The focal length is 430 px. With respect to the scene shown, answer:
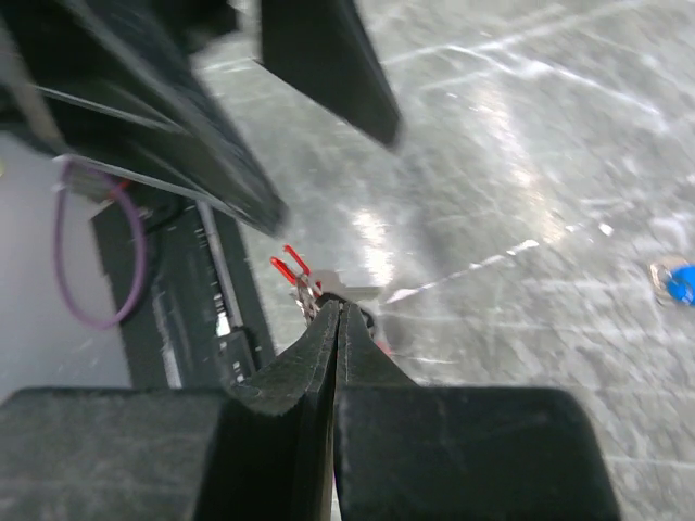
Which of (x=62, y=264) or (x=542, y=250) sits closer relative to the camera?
(x=542, y=250)

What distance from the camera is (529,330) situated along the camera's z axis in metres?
0.280

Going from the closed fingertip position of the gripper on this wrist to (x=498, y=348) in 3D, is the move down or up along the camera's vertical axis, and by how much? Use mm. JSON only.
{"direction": "down", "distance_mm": 42}

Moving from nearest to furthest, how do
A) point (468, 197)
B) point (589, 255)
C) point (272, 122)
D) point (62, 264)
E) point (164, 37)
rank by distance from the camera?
1. point (164, 37)
2. point (589, 255)
3. point (468, 197)
4. point (272, 122)
5. point (62, 264)

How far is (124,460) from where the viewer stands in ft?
0.101

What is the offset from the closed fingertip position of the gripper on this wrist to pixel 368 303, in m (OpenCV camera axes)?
(0.015, 0.016, 0.174)

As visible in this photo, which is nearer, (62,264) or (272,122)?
(272,122)

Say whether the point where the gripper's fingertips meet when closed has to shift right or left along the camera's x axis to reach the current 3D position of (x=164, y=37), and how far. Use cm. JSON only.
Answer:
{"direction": "left", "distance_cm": 4.4}

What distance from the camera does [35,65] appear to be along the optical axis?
119 millimetres

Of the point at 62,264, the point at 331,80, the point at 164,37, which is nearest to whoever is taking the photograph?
the point at 164,37

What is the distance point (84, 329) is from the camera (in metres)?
0.427

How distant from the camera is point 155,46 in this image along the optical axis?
0.353ft

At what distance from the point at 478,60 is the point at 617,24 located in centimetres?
9.0

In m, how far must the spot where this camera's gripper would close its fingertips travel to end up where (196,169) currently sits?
0.066

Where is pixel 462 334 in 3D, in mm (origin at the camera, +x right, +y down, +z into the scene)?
(74, 53, 296)

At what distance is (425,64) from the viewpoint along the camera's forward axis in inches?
12.88

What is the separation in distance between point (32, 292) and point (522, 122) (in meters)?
0.518

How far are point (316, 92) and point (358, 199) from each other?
0.169 meters

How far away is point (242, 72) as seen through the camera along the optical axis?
1.291 ft

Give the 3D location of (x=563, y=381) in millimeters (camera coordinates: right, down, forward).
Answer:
(132, 78, 269)

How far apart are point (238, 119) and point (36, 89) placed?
0.278 meters

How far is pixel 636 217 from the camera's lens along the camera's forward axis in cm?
26.4

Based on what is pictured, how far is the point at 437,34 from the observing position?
326 millimetres

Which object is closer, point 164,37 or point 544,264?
point 164,37

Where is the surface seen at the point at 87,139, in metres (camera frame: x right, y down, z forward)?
(-0.089, -0.040, 0.141)

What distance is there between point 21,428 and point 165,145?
11.8 cm

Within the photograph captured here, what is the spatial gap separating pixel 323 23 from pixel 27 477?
0.154 m
